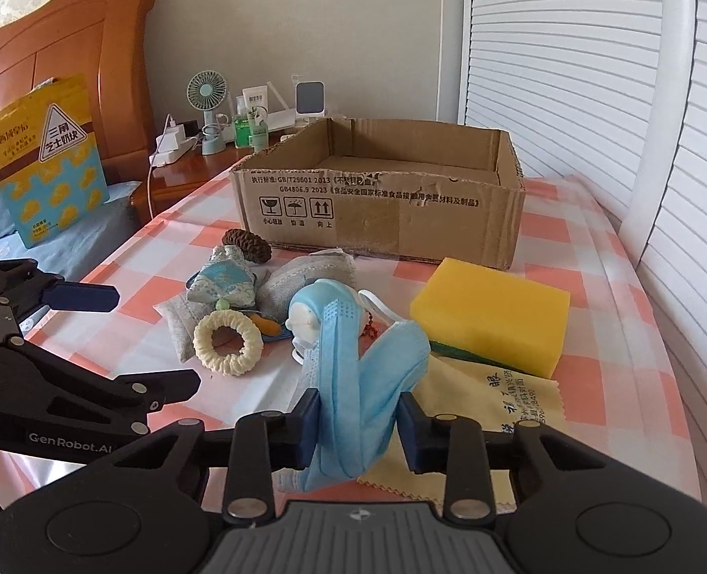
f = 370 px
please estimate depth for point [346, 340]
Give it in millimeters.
Point [346, 340] sits about 141 millimeters away.
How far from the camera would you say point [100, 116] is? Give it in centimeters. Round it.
About 73 centimeters from the camera.
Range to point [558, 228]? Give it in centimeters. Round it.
37 centimeters, roughly.
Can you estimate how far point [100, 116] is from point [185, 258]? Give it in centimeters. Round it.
It comes to 73 centimeters.
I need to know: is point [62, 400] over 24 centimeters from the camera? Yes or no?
No.
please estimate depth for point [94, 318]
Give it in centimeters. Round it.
The camera is 29 centimeters from point [94, 318].
